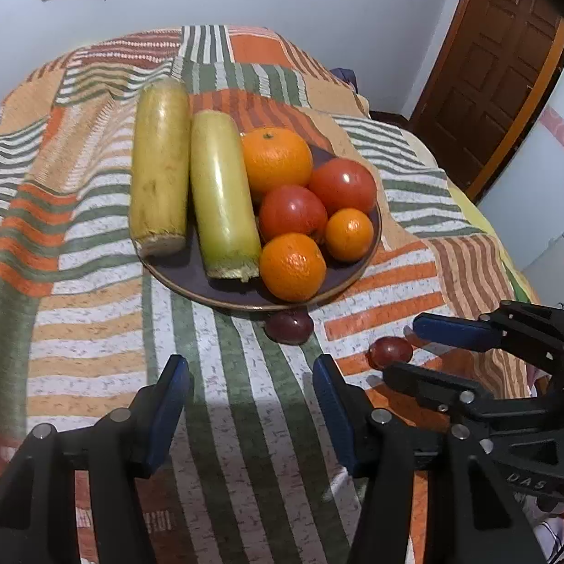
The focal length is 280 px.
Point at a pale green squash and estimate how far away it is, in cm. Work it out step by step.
Position in the image: (221, 195)
Edge pixels: (192, 201), (250, 191)
Size in pixels = sqrt((250 - 192)**2 + (201 - 191)**2) = 59 px
Physical size ~ 3.5 cm
Depth = focal length * physical size / size in pixels = 280 * 3.5 / 59 = 16.6 cm
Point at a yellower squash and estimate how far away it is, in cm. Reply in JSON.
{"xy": [159, 162], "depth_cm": 13.8}
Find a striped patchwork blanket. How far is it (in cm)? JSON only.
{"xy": [22, 249], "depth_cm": 16.1}
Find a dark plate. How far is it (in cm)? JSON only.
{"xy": [343, 282], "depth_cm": 16.6}
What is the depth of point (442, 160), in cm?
150.8
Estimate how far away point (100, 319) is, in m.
0.16
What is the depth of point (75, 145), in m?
0.24
